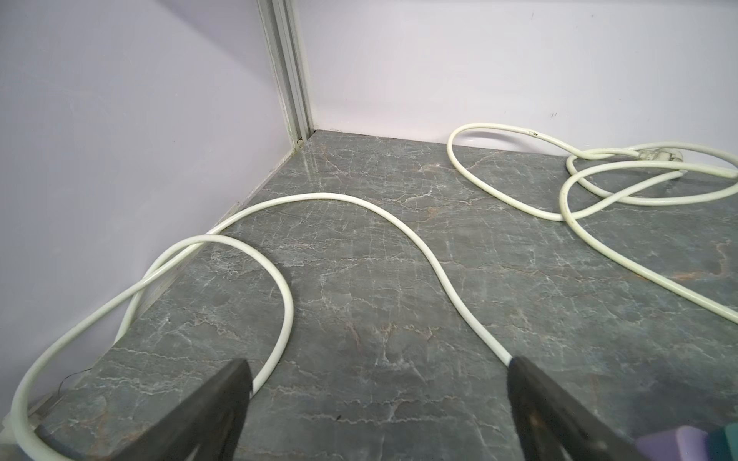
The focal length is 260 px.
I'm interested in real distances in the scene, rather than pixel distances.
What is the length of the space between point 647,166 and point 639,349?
23.9cm

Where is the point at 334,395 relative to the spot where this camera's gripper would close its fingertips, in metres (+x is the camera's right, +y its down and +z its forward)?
(-0.026, 0.056, 0.082)

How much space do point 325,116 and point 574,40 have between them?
0.36 metres

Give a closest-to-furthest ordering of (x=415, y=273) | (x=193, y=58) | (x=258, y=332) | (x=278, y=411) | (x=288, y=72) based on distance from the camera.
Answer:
(x=278, y=411) < (x=258, y=332) < (x=415, y=273) < (x=193, y=58) < (x=288, y=72)

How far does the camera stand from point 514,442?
0.506ft

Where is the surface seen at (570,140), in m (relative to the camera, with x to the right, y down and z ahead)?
(0.288, -0.118, 0.380)

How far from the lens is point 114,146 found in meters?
0.23

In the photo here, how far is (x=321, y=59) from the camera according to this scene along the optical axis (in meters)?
0.41

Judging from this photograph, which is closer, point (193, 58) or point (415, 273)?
point (415, 273)

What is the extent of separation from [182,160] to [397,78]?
1.009 feet

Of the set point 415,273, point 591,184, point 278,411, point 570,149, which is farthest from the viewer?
point 570,149

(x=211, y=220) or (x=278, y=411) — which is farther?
(x=211, y=220)

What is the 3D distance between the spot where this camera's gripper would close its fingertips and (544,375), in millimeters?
56

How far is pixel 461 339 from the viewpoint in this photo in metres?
0.20

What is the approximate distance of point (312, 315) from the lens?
216 mm

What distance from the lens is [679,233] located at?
0.854 feet

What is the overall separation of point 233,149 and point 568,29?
445 mm

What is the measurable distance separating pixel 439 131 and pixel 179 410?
435 mm

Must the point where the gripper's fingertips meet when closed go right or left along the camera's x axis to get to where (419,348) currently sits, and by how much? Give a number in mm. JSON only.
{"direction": "right", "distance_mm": 35}

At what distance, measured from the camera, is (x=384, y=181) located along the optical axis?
1.127 feet

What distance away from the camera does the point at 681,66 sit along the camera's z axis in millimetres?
303

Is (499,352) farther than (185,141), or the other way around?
(185,141)

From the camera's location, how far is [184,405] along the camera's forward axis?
0.07 metres

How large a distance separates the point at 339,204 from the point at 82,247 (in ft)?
0.76

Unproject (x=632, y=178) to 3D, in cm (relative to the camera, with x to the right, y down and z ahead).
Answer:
(31.7, -5.5, 31.8)

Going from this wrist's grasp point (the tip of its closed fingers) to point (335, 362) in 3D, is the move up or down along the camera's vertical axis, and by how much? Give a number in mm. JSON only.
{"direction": "down", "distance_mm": 42}

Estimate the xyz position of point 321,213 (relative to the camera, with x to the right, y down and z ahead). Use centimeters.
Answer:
(-6.1, -1.4, 30.5)
